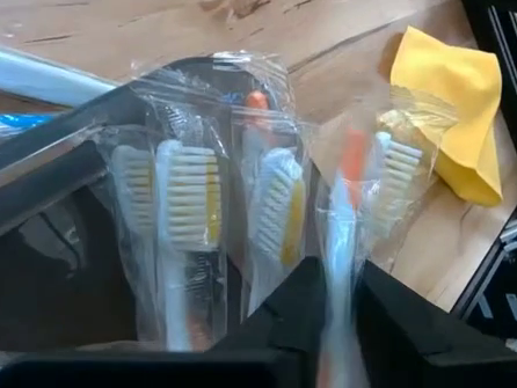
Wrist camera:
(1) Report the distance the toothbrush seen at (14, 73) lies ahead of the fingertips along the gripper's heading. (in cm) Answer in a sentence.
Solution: The axial distance from the jaws to the toothbrush seen at (14, 73) is 5.0 centimeters.
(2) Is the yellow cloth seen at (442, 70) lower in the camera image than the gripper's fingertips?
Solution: No.
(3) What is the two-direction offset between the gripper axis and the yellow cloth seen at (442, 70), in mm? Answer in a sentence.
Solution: To center the yellow cloth seen at (442, 70) on the tool axis, the gripper moves 101 millimeters right and 60 millimeters up.
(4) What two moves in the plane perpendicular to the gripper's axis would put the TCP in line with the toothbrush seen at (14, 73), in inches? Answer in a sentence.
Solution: Aligning the claw with the toothbrush seen at (14, 73) in the end effector's frame takes 4.6 inches left and 2.2 inches up.
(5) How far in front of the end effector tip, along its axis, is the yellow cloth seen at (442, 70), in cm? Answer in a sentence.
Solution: Moving straight along its axis, the tool tip reaches the level of the yellow cloth seen at (442, 70) after 21.7 centimeters.
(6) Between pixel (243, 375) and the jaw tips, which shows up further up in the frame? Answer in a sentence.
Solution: The jaw tips are further up in the frame.
